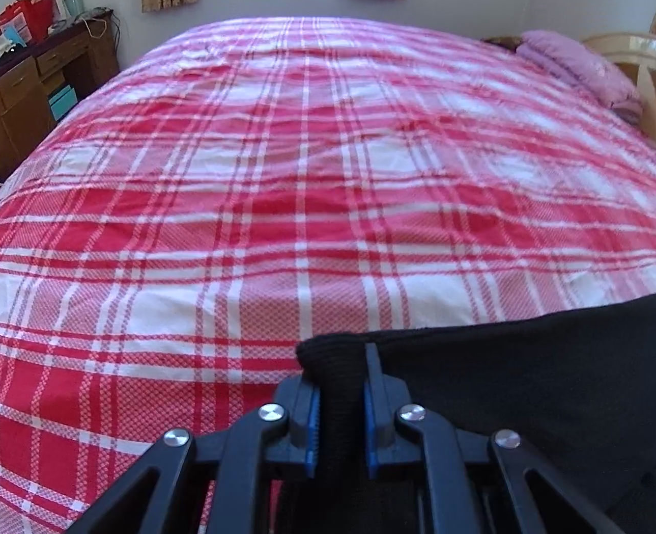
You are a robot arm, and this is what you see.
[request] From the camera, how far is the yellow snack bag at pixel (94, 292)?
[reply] I don't see the yellow snack bag anywhere in the frame.
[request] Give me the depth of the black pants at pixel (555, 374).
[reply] 131 mm
